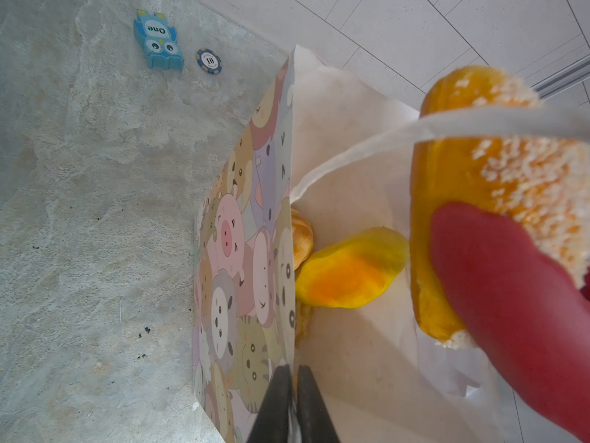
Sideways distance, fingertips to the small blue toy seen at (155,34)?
Left 0.190 m.
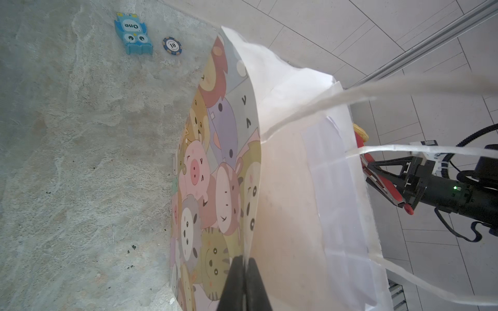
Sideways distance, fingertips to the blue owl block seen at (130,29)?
Left 0.207 m.
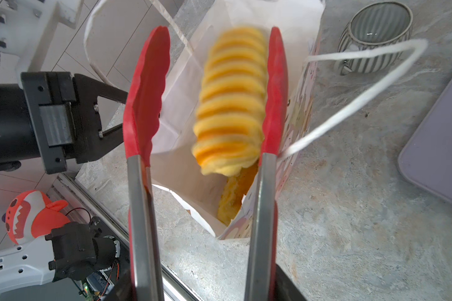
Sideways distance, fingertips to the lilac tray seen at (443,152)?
Right 0.377 m.
